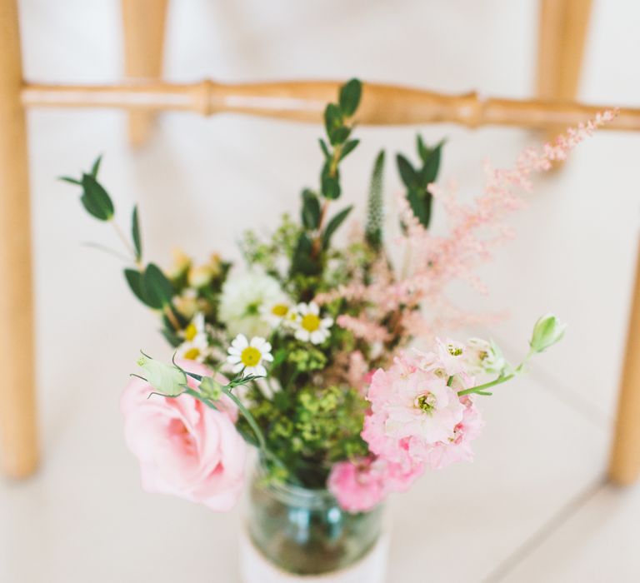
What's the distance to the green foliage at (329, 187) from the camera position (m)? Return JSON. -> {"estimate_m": 0.622}
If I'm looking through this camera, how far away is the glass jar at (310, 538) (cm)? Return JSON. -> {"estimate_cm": 72.0}
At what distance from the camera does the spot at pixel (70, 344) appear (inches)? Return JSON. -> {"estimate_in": 36.5}
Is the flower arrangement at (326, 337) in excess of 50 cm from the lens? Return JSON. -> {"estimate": true}
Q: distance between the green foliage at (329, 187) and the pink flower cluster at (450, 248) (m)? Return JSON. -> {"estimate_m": 0.067}
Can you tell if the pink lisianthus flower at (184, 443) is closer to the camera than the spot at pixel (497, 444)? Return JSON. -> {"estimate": true}
